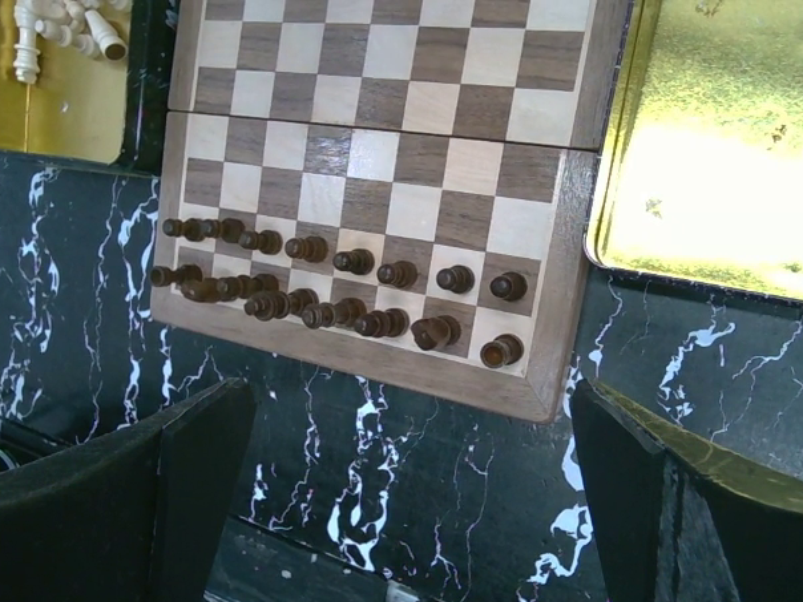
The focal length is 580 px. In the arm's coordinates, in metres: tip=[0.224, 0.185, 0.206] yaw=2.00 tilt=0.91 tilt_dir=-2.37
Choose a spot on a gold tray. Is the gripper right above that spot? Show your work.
Gold tray: pixel (799, 180)
Going straight down, the gripper lands at: (545, 347)
Offset right in the picture ≈ 0.119 m
Offset up in the picture ≈ 0.082 m
Picture right, in the arm's axes = (cos(yaw), sin(yaw)) = (cos(2.00), sin(2.00)) = (-0.416, 0.909)
Picture up, in the arm's axes = (-sin(yaw), cos(yaw)) = (-0.909, -0.416)
Move = offset right × picture right + offset up × picture up = 0.119 × (-0.416, 0.909) + 0.082 × (-0.909, -0.416) = (-0.124, 0.074) m
Target = tip + move = (0.224, 0.185) + (-0.124, 0.074) = (0.100, 0.259) m
Distance to move = √((-0.124)² + 0.074²) = 0.144 m
Lined up (within 0.02 m)? 0.144 ≥ 0.02, so no
